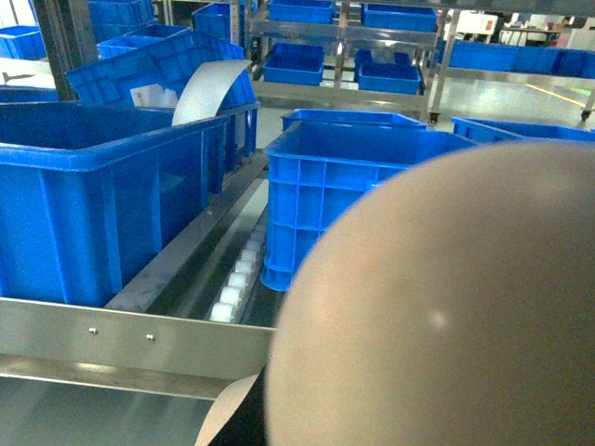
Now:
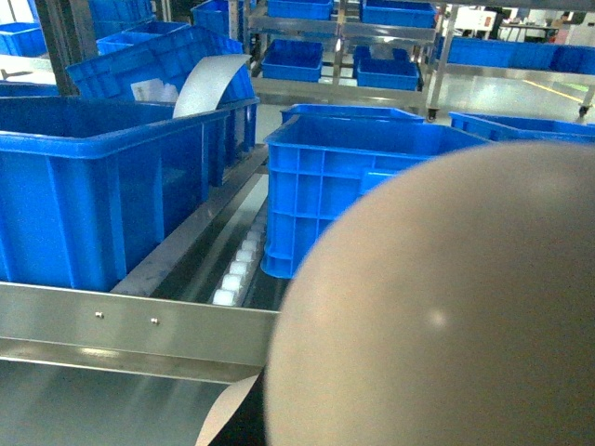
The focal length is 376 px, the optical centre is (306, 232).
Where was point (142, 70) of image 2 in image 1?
[142, 75]
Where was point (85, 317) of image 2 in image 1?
[79, 333]
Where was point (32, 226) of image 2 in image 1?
[24, 239]
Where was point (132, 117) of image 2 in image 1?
[130, 123]
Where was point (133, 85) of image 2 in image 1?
[132, 91]
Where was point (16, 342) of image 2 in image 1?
[9, 357]
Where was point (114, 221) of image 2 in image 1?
[109, 234]
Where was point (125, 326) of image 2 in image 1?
[119, 342]
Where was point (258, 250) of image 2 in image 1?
[258, 260]
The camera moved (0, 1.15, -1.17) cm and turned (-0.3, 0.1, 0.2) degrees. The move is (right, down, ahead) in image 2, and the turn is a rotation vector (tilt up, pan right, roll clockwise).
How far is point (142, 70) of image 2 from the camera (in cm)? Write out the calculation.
Match in image 1: (142, 75)
Lens distortion: small
Corrected for the turn = (142, 75) rotated by (0.3, -0.1, -0.2) degrees = (140, 73)
Shift in y = 73 - 70 = 3 px, too small to triangulate
Depth: about 82.6 cm
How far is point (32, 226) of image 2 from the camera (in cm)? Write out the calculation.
Match in image 1: (24, 239)
Lens distortion: small
Corrected for the turn = (24, 239) rotated by (0.3, -0.1, -0.2) degrees = (23, 238)
Shift in y = 238 - 226 = 12 px
Pixels from centre = 238 - 232 = 6 px
Depth = (focal length * move down - pixels from centre * move ahead) / shift = (376 * 1.15 - 6 * (-1.17)) / 12 = (432.4 - (-7.02)) / 12 = 439.42 / 12 = 36.6 cm
